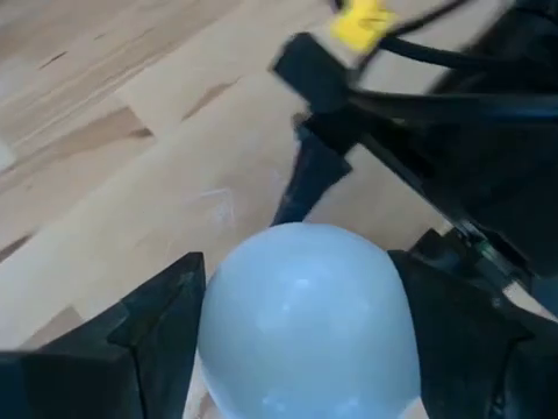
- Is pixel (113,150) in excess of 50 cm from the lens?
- No.
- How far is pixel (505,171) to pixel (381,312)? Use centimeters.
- 7.4 cm.
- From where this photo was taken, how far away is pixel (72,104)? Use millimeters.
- 226 mm.
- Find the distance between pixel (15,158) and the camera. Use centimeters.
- 21.6 cm.
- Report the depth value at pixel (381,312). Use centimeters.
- 8.2 cm.
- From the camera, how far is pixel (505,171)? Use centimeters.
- 12.5 cm.
